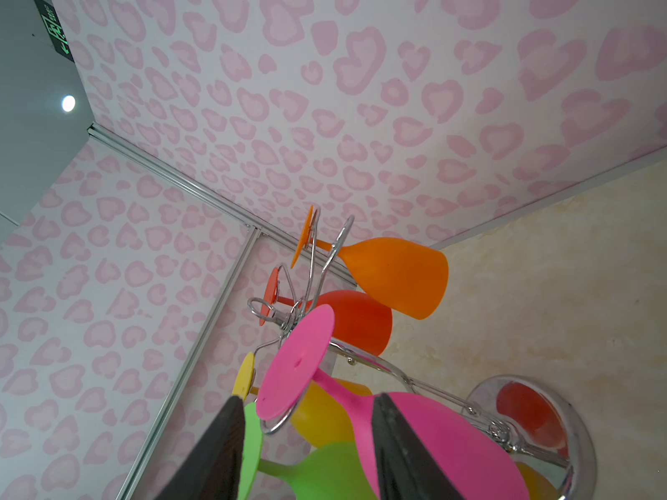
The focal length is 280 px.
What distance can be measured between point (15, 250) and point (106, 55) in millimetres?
518

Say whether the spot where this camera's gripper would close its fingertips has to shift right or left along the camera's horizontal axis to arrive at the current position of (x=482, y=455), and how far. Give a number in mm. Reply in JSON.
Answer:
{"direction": "right", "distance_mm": 105}

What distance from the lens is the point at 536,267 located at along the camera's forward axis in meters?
0.46

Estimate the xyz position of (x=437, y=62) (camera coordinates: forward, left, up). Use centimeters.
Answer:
(40.4, -14.0, 24.1)

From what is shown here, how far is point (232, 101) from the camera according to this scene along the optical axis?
568mm

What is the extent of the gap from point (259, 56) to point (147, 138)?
499 millimetres

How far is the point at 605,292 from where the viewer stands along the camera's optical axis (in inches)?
14.51

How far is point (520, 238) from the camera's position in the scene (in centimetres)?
50.5

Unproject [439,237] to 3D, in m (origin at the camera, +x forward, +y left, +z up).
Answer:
(0.702, -0.248, 0.028)

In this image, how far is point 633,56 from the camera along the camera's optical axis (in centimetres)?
34.4

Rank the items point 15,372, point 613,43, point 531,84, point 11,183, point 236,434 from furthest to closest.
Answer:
point 11,183, point 15,372, point 531,84, point 613,43, point 236,434

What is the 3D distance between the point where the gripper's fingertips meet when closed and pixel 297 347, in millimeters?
98

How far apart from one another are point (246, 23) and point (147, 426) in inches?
34.25

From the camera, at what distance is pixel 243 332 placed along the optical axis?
836 mm

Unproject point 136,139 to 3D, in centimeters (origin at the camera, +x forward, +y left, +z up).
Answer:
(77.4, 58.6, 30.7)

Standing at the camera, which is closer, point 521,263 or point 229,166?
point 521,263

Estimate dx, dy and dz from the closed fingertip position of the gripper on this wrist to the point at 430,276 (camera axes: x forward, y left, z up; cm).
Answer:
(22.8, -11.6, 2.4)

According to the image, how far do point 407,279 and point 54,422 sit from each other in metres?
0.86

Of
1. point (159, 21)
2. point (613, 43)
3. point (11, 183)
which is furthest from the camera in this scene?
point (11, 183)

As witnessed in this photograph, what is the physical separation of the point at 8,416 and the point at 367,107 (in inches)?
38.92

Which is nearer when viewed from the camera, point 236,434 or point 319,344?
point 236,434

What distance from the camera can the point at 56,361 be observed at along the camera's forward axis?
620mm

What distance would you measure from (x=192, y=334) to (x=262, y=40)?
702 millimetres

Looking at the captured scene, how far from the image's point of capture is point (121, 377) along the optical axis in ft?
2.21

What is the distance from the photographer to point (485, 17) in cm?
35.1

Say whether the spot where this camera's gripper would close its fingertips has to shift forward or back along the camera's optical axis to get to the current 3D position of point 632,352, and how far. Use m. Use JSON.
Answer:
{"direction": "forward", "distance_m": 0.230}

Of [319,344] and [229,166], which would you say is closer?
[319,344]
